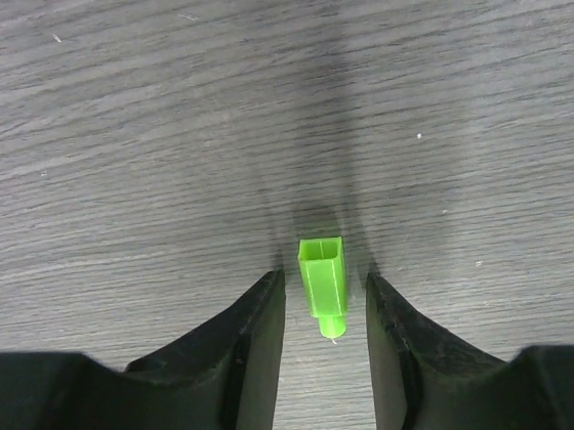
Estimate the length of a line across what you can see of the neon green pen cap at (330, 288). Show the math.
True span ~ 1.3 cm
Endpoints: (305, 290), (347, 287)
Span in pixels = sqrt((347 - 305)**2 + (290 - 287)**2) = 42 px
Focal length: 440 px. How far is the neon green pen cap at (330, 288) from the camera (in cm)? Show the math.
Depth = focal length * true span / span in pixels = 440 * 1.3 / 42 = 13.6 cm
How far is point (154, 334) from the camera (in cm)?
17.1
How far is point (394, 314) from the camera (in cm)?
10.2
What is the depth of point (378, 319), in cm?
10.5
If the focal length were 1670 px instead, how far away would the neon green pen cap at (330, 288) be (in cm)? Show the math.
Depth = focal length * true span / span in pixels = 1670 * 1.3 / 42 = 51.7 cm
